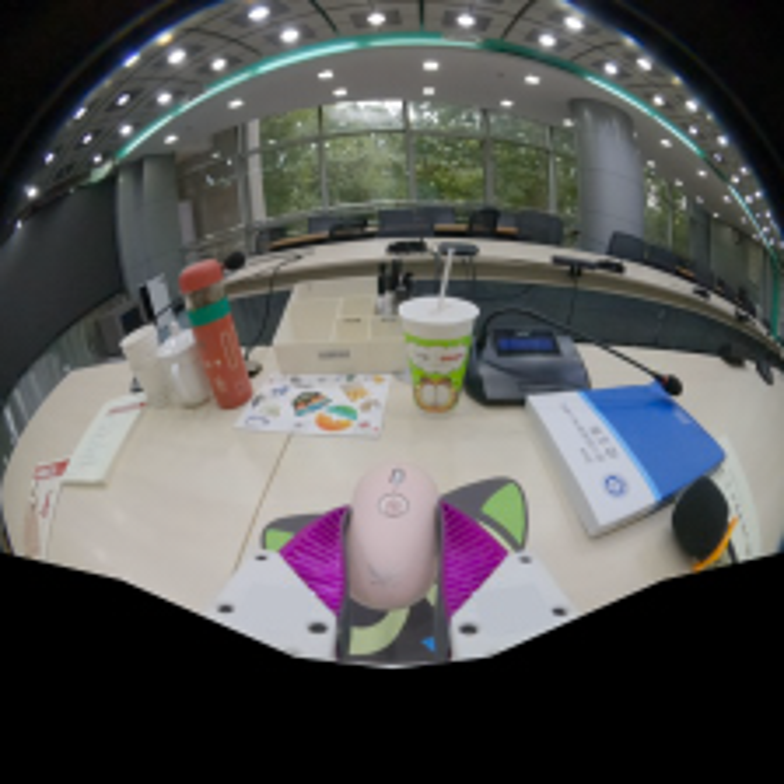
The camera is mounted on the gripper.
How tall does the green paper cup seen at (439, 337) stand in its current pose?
0.135 m
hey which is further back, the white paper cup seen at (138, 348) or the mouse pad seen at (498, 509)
the white paper cup
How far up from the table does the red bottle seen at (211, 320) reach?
0.210 m
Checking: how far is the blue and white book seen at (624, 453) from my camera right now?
0.266 m
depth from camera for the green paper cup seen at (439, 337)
0.317 m
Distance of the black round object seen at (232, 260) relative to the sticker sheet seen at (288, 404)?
0.252 m
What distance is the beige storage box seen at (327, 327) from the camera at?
0.502 m
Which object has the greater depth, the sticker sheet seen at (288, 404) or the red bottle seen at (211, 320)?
the sticker sheet
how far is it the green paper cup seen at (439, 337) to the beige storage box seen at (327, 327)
0.249 m
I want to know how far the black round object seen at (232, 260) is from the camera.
0.411 m
